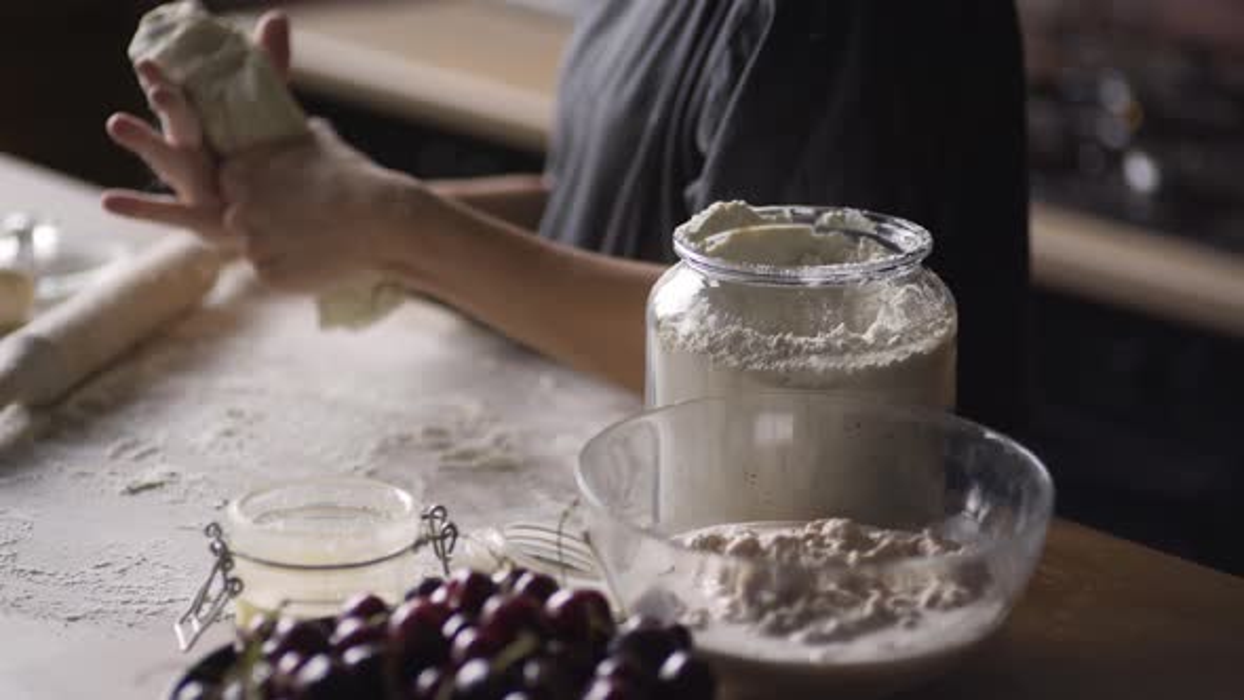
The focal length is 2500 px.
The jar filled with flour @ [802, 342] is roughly 0.15 metres across.
